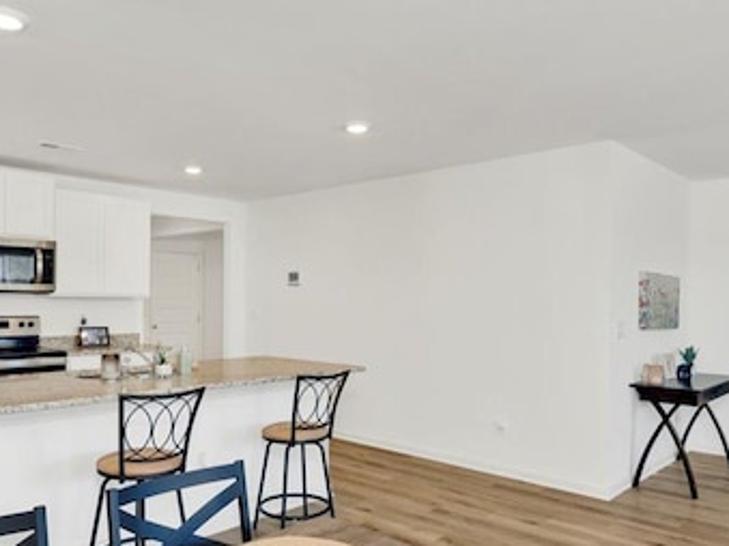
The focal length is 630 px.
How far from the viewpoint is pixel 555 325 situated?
4.66 m

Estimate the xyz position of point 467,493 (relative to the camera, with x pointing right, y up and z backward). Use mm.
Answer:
(729, -1574, -4417)

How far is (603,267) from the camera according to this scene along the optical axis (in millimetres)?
4438

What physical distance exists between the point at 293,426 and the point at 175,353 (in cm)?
86

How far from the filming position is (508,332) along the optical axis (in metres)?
4.91

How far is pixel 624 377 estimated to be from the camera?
182 inches

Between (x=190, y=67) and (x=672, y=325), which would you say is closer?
(x=190, y=67)

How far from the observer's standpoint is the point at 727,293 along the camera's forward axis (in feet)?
18.7

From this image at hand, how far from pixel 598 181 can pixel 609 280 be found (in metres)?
0.69

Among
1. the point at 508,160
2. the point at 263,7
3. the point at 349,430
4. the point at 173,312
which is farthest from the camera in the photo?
the point at 173,312

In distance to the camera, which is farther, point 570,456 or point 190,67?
point 570,456

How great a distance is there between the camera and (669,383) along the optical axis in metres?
4.69

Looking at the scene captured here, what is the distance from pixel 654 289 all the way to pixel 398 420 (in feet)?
7.82

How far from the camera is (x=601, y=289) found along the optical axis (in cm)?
445

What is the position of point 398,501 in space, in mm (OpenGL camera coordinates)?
(230, -1563, -4207)

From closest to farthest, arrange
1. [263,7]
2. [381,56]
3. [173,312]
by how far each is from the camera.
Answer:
[263,7]
[381,56]
[173,312]

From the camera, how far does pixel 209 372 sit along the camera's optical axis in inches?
144

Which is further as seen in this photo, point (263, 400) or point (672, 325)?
point (672, 325)

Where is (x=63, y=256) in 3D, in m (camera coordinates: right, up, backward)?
(-2.57, 0.13, -5.29)

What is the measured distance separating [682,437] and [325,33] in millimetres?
4314

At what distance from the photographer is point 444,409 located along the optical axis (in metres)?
5.25

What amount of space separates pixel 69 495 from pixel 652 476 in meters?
4.24

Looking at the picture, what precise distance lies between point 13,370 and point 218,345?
372 centimetres
